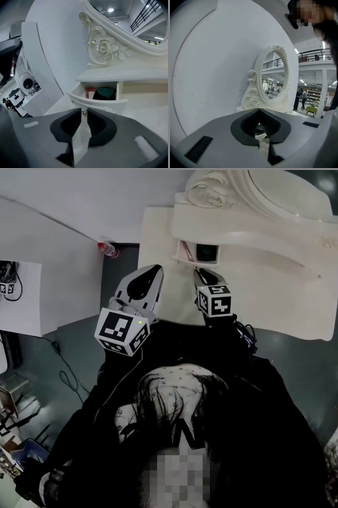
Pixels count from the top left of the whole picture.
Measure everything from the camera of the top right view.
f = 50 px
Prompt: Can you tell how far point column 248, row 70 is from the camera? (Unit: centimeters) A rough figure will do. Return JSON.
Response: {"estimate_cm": 40}

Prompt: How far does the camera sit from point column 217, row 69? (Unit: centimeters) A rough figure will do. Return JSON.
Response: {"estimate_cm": 30}

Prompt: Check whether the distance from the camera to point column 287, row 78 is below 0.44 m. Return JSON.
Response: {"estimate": false}

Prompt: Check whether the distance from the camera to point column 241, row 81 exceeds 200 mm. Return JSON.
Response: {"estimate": true}

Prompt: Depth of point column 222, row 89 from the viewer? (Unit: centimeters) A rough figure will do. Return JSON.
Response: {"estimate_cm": 33}

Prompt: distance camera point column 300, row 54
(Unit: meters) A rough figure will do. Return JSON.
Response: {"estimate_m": 2.15}

